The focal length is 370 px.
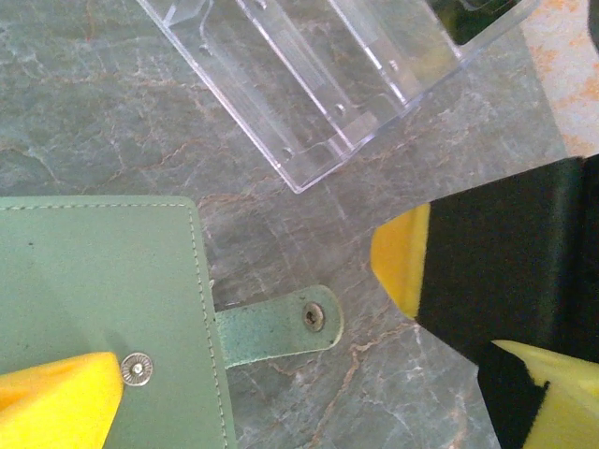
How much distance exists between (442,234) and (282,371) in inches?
3.58

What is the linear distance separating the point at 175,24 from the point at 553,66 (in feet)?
1.837

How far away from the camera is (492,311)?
0.304 feet

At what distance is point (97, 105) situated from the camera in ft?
0.465

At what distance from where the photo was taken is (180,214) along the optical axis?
13.2 cm

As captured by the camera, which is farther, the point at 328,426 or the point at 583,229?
the point at 328,426

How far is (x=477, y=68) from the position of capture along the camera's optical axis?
1.136 ft

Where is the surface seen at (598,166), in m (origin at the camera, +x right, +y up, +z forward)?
(0.071, 0.014, 0.085)

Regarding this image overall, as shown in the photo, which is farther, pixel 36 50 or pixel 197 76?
pixel 197 76

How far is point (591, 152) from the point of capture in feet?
1.596

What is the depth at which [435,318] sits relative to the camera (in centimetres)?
10.3

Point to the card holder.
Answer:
[94, 290]

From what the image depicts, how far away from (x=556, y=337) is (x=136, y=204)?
12.5 centimetres

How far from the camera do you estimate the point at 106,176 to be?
5.37 inches

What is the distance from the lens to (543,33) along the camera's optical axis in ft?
1.719

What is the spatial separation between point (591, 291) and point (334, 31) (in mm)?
157

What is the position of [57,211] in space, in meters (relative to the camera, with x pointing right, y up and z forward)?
(-0.071, 0.004, 0.109)

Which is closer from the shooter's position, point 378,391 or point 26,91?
point 26,91
